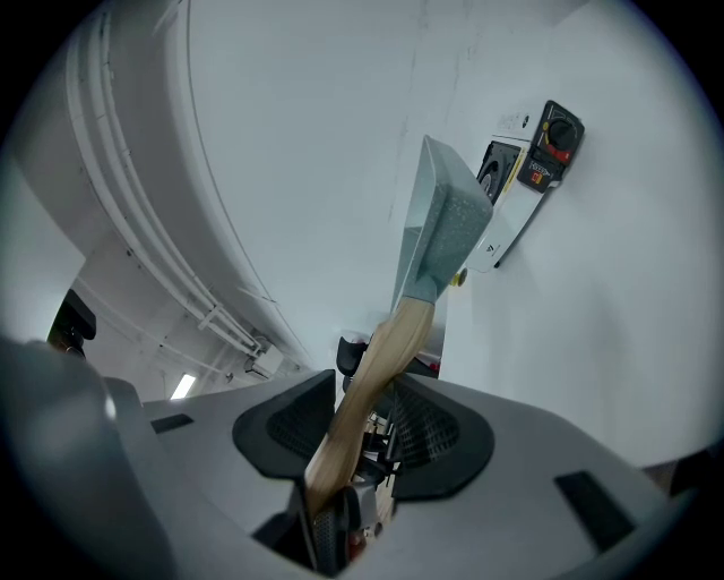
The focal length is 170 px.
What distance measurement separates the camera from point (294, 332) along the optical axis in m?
2.45

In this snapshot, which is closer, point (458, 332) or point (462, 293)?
point (458, 332)

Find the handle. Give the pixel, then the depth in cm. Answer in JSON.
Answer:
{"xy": [379, 351], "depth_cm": 10.0}

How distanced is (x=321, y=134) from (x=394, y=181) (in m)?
0.31

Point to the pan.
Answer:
[447, 227]

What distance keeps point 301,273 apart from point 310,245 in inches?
12.80

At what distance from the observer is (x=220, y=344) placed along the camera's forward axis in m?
2.97

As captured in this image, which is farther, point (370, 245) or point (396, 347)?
point (370, 245)

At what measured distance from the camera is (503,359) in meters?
0.22

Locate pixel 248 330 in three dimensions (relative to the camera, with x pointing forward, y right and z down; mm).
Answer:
(3449, -2721, 1023)

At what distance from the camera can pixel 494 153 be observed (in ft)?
0.81

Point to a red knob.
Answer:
(559, 154)

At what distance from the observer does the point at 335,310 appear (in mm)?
1387

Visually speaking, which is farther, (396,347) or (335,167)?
(335,167)

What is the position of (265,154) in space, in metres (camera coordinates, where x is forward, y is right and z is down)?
(0.578, -0.442, -0.583)

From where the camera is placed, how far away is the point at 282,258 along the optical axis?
111.9 centimetres

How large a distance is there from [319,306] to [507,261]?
135.8cm

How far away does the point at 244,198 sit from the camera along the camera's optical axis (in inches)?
31.91

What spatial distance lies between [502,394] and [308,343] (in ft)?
9.46

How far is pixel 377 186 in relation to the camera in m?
0.55
